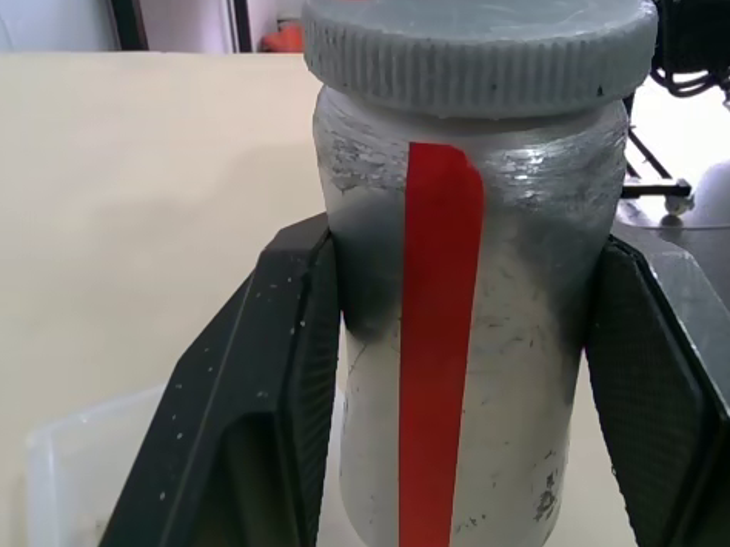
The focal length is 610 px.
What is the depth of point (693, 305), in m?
0.068
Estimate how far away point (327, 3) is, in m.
0.076
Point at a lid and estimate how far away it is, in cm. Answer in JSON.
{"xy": [479, 30], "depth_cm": 6.6}
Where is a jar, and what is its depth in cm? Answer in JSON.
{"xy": [464, 332], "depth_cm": 7.8}
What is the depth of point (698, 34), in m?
0.392
